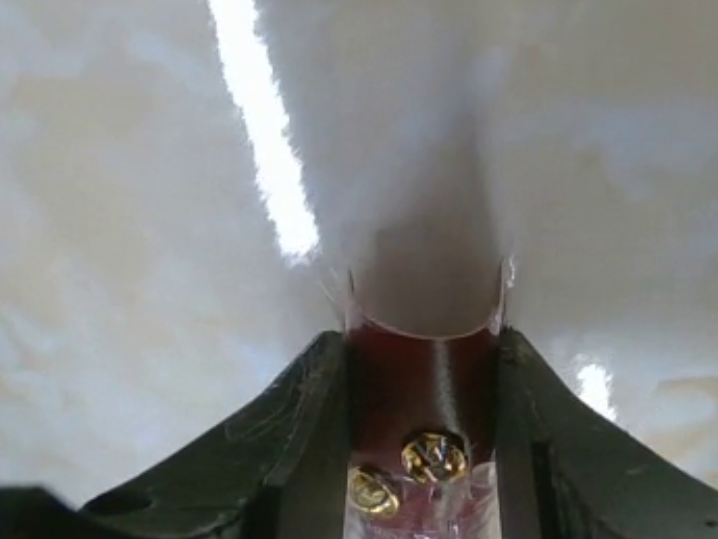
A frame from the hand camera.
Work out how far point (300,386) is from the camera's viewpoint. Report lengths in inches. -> 4.5in.
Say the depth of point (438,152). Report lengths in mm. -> 133mm.
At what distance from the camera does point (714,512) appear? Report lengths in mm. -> 68mm.
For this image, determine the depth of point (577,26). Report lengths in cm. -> 11.6cm.
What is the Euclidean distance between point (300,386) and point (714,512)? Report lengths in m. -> 0.061m.
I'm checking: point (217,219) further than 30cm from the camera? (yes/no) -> No.
